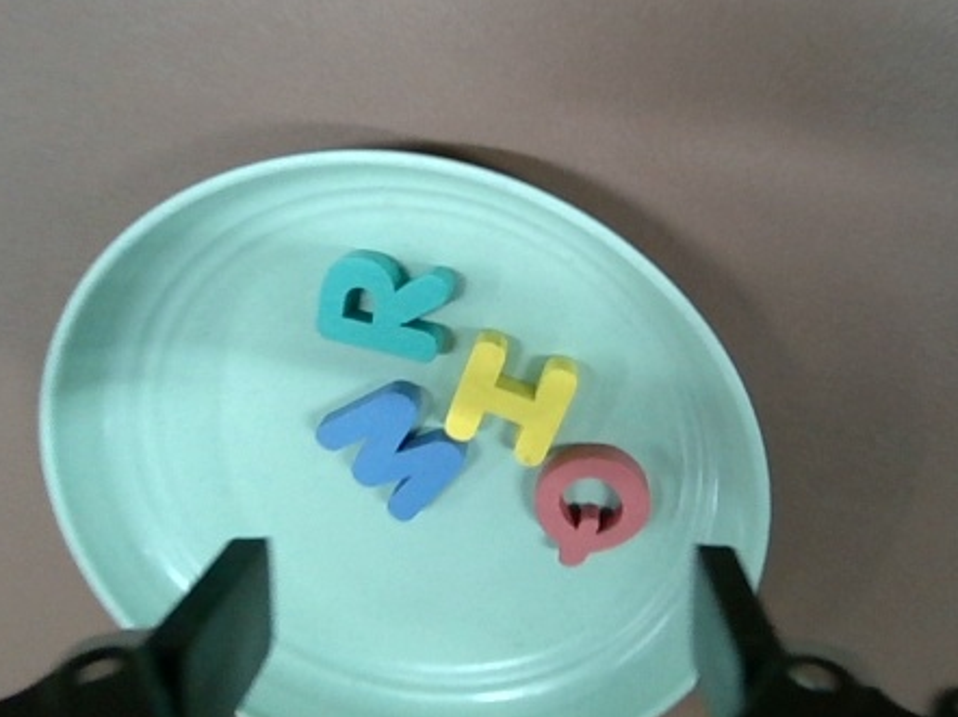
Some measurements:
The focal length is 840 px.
| tool-frame up/down offset to the mint green plate seen at [445, 650] | down: 7 cm |
| the mint green plate seen at [445, 650] lateral displacement from the jaws | left: 2 cm |
| side offset from the gripper to the blue zigzag letter seen at [425, 464] | left: 2 cm |
| tool tip to the blue zigzag letter seen at [425, 464] along axis | 8 cm |
| fingers to the mint green plate seen at [445, 650] forward along the gripper's pointing direction | 10 cm |
